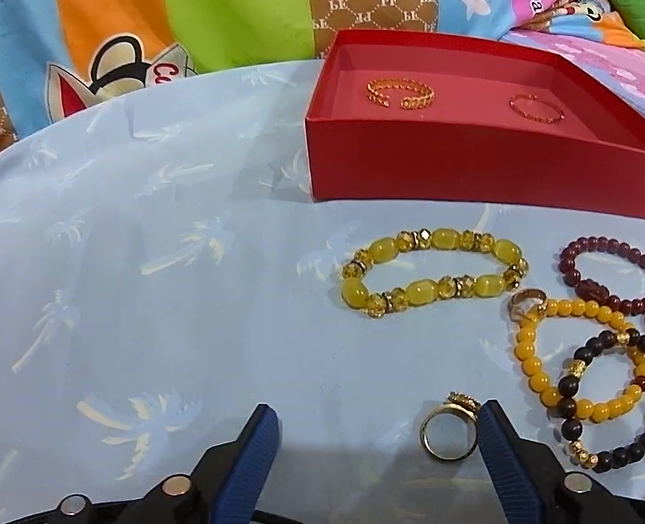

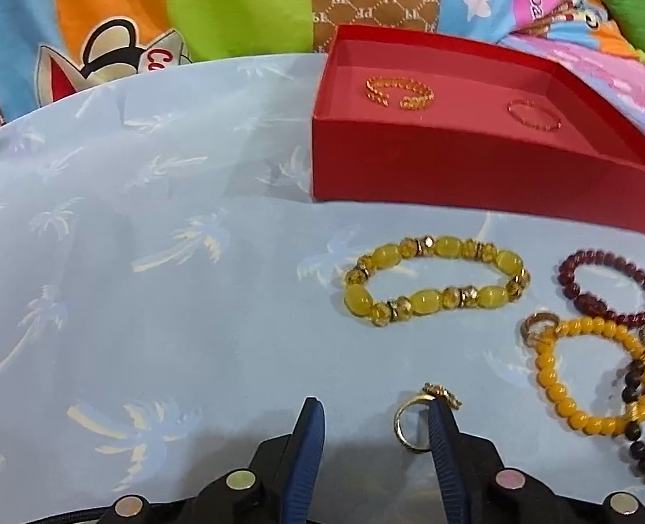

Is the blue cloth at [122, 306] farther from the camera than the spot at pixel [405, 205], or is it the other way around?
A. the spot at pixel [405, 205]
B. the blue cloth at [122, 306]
A
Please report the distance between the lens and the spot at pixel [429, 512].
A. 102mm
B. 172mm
A
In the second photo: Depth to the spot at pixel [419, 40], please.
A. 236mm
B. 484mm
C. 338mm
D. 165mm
C
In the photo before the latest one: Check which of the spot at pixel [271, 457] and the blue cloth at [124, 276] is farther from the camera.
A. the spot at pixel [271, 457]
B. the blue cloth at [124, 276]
B
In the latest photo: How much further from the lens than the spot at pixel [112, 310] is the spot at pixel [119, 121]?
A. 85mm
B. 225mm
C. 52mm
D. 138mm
D
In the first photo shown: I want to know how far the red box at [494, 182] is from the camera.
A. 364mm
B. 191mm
B
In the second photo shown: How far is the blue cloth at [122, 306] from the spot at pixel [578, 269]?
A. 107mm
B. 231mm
B
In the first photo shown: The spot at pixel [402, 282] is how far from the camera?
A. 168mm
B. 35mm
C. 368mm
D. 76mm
A
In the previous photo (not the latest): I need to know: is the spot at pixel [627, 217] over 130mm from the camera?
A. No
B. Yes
B
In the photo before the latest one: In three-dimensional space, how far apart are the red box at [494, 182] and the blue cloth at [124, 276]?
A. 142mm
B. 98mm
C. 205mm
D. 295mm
C
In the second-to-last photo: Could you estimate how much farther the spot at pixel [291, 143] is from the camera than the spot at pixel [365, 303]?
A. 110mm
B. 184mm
A
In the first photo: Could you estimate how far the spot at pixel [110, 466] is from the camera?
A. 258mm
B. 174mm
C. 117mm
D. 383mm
C
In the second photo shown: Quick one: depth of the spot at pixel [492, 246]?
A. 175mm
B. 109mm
A
